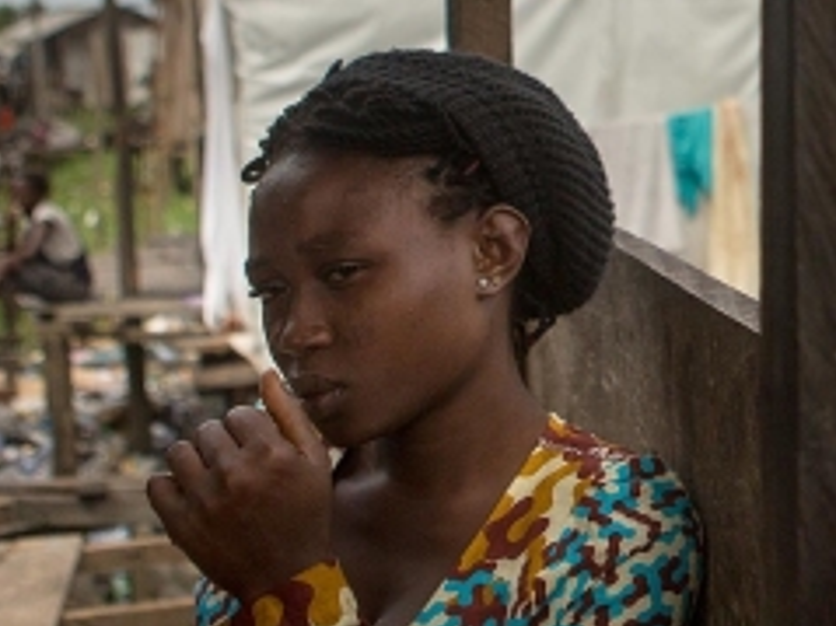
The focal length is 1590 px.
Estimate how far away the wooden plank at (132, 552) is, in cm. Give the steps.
Endpoints: (79, 568), (183, 554)
Actual size: about 28.7 cm
Size in pixels = sqrt((183 - 79)^2 + (568 - 554)^2) = 105 px
Distance from the camera = focal length * actual size / size in pixels = 1590 * 28.7 / 105 = 434.6 cm
